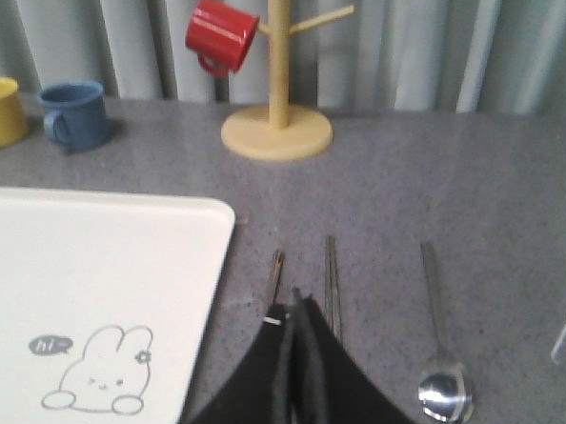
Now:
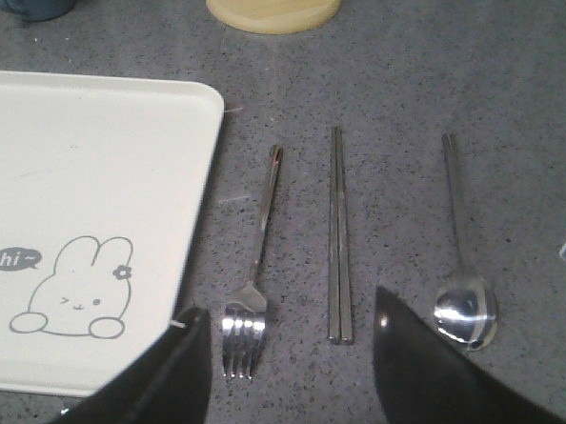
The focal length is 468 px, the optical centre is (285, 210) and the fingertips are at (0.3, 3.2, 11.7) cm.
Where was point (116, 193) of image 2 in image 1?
[140, 290]
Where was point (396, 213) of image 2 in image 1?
[383, 307]
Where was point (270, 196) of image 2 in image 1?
[273, 292]
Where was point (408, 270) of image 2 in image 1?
[395, 356]
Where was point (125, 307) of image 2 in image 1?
[144, 386]
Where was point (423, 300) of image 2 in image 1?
[409, 382]
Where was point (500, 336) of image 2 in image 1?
[477, 414]
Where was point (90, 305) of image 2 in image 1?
[113, 385]
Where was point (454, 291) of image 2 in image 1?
[435, 374]
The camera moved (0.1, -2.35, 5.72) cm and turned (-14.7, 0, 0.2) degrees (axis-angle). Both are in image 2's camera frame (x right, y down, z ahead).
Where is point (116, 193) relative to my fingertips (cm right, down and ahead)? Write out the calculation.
Same point in image 1: (140, 290)
Lens distortion: small
Corrected for the turn = (140, 290) rotated by (14.7, 0, -0.2) degrees = (142, 170)
Parallax in x = 142 - 116 = 26 px
Pixels from centre = 142 - 285 = -143 px
Depth = (focal length * move right - pixels from centre * move ahead) / parallax = (468 * 0.1 - (-143) * 5.72) / 26 = (46.8 - (-817.96)) / 26 = 864.76 / 26 = 33.3 cm
Right of the camera = (x - centre x) * depth / focal length = (116 - 285) * 33.3 / 468 = -12.0 cm
Down from the camera = (y - centre y) * depth / focal length = (193 - 210) * 33.3 / 468 = -1.2 cm
Offset = (right, down, depth) - fingertips = (-12.0, -1.2, 33.3) - (0.3, 3.2, 11.7) = (-12.3, -4.4, 21.6) cm
Between the fingers? no
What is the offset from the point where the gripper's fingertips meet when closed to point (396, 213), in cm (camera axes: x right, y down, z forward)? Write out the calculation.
Same point in image 1: (383, 307)
Lens distortion: small
Corrected for the turn = (383, 307) rotated by (14.7, 0, -0.2) degrees = (381, 185)
Parallax in y = 185 - 213 = -28 px
Pixels from centre = 185 - 210 = -25 px
Depth = (focal length * move down - pixels from centre * move ahead) / parallax = (468 * (-2.35) - (-25) * 5.72) / (-28) = (-1099.8 - (-143)) / (-28) = -956.8 / (-28) = 34.2 cm
Right of the camera = (x - centre x) * depth / focal length = (396 - 285) * 34.2 / 468 = 8.1 cm
Down from the camera = (y - centre y) * depth / focal length = (213 - 210) * 34.2 / 468 = 0.2 cm
Offset = (right, down, depth) - fingertips = (8.1, 0.2, 34.2) - (0.3, 3.2, 11.7) = (7.8, -3.0, 22.5) cm
Between the fingers? no
